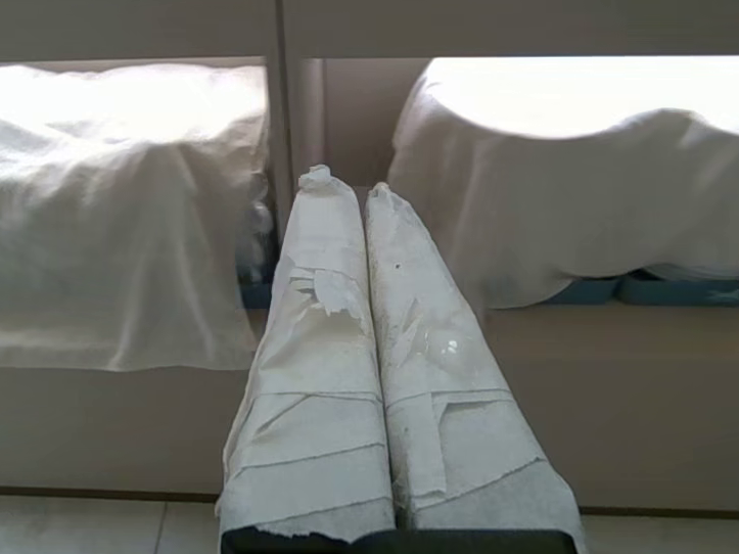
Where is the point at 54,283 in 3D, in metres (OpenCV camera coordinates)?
(-0.402, 0.008, 0.809)

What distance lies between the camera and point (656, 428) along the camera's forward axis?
3.112 ft

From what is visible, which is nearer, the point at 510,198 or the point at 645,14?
the point at 645,14

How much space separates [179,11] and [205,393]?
525 mm

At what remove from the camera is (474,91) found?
2.550ft

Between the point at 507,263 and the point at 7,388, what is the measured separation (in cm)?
68.4

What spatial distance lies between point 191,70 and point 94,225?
259mm

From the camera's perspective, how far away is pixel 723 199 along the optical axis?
30.37 inches

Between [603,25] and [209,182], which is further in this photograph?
[209,182]

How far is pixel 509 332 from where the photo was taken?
860 mm

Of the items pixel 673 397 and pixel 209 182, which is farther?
pixel 673 397

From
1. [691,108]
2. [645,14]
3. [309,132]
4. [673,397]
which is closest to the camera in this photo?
[645,14]

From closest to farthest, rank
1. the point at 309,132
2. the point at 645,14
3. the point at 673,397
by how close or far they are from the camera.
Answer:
the point at 645,14
the point at 309,132
the point at 673,397

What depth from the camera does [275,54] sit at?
0.547m

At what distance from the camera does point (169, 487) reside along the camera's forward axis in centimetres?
106.6

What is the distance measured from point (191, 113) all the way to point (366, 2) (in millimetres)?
365

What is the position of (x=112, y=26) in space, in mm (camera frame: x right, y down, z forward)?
(-211, -207, 518)

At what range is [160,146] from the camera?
0.752 metres

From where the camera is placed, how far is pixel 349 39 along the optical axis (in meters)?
0.538

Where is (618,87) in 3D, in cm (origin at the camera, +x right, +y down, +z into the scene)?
(28.0, -21.6, 77.2)

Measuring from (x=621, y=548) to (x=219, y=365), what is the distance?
716mm

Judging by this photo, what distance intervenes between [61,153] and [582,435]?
2.590ft

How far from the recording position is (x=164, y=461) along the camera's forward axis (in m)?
1.007
